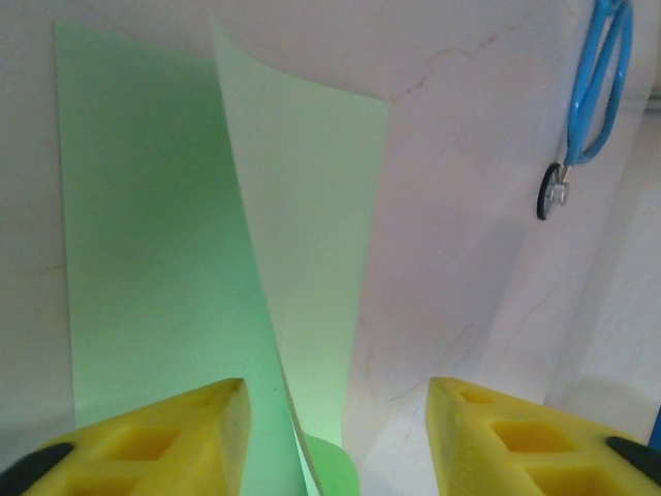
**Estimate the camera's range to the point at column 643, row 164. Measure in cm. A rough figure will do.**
64 cm.

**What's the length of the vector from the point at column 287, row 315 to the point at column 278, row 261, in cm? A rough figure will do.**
2 cm.

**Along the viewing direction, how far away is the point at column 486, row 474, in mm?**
60 mm.

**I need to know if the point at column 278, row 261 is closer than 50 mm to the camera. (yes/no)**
No.

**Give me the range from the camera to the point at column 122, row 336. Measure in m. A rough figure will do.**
0.09 m.

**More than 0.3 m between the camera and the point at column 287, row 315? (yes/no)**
No.

